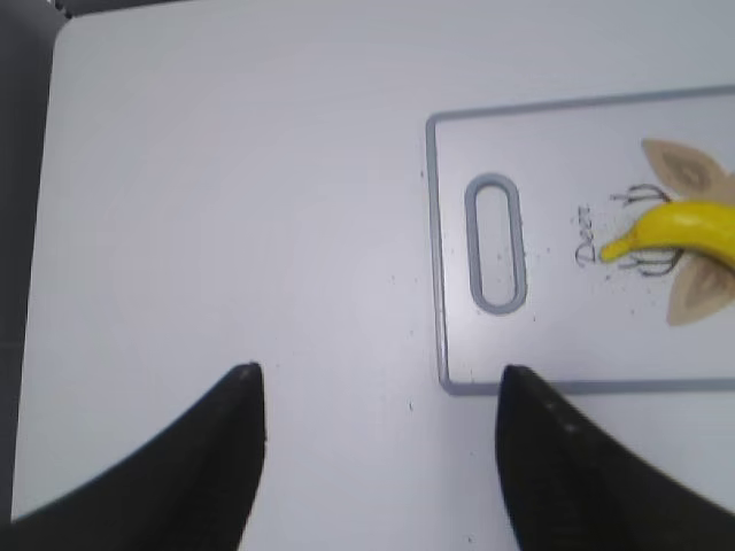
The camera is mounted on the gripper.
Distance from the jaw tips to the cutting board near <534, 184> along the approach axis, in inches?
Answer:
Approx. 12.7 inches.
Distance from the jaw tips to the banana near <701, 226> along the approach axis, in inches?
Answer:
Roughly 10.2 inches ahead of the tips.
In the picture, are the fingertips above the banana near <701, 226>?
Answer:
No.
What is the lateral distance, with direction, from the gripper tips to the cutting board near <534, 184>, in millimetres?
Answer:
121 millimetres right.
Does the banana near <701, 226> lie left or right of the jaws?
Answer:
Going by the photo, right.
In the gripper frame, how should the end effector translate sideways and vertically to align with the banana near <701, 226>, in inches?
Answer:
Shift 8.4 inches right and 1.5 inches down.
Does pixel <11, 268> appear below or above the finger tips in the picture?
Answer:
In the picture, pixel <11, 268> is above the finger tips.
